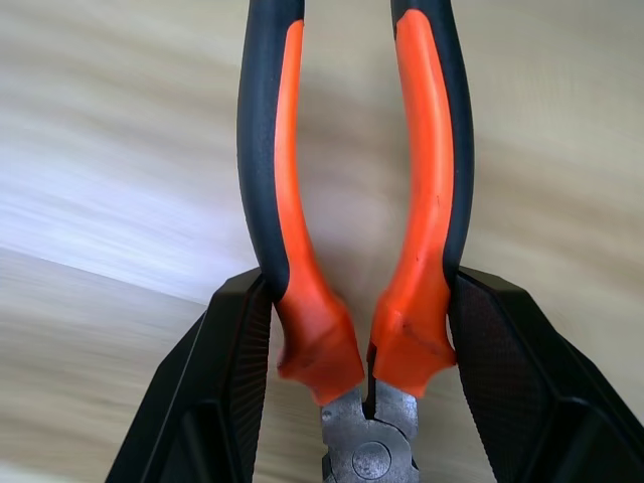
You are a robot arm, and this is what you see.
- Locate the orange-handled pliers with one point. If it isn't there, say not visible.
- (423, 226)
